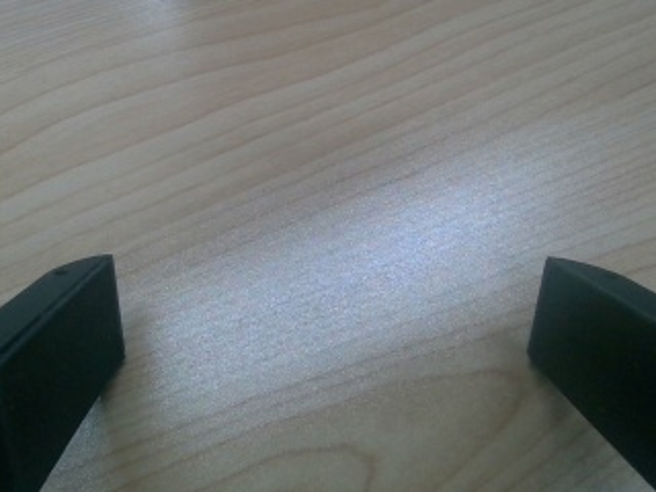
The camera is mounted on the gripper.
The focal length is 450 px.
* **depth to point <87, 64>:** 14 cm
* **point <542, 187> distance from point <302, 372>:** 8 cm
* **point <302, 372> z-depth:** 10 cm
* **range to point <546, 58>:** 15 cm
